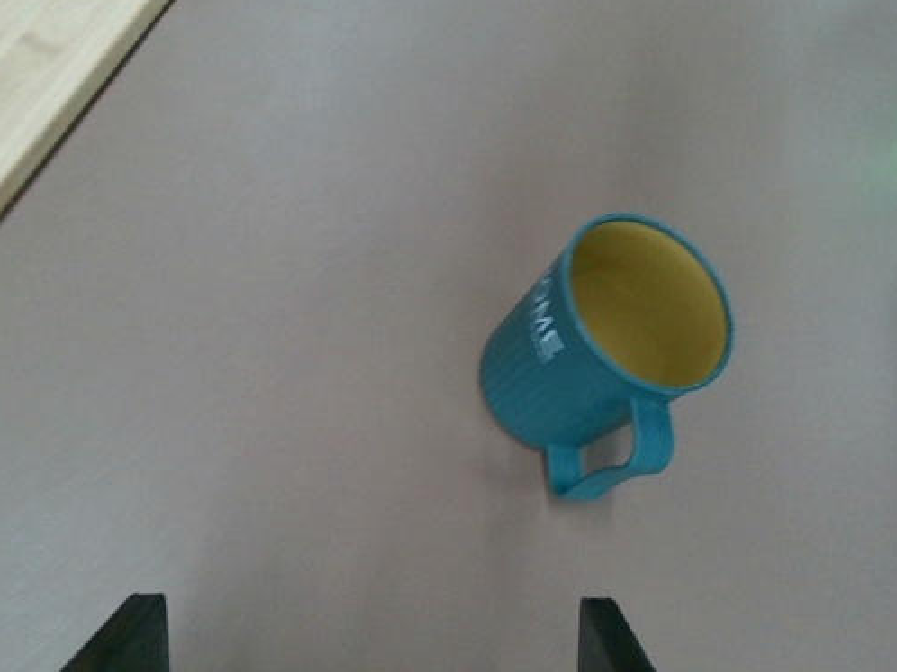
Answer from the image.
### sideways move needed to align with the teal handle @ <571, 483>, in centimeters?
From here, 8.2 cm to the right.

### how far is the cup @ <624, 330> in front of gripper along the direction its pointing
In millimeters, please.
About 175 mm.

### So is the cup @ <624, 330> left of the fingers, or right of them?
Easy: right.

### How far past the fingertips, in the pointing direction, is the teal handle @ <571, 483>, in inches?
Approx. 6.6 in.

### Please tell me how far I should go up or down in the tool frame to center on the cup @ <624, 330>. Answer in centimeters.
You'd move 5.6 cm up.

